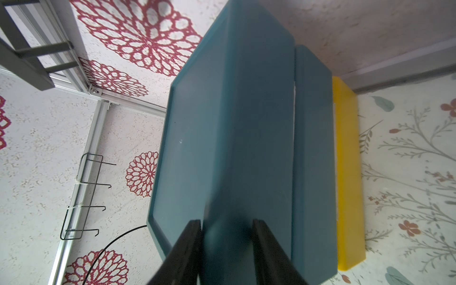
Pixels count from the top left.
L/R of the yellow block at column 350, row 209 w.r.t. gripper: Right
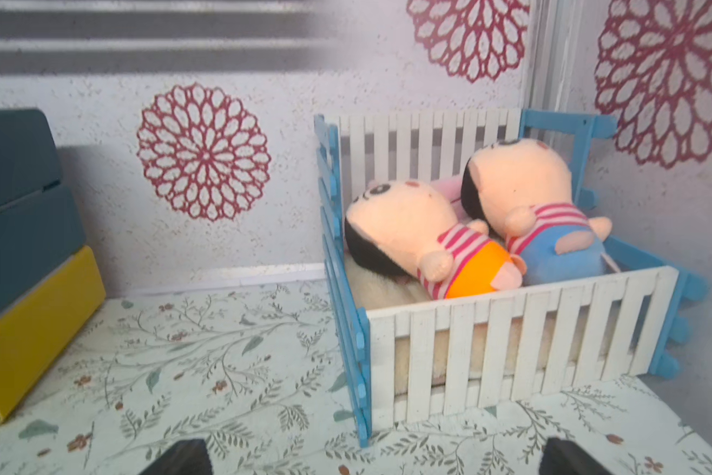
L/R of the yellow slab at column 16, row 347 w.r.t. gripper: Left
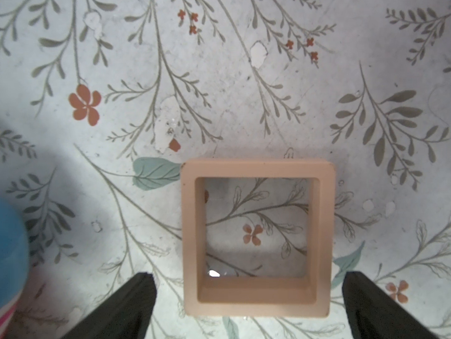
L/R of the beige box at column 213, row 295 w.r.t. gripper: Left
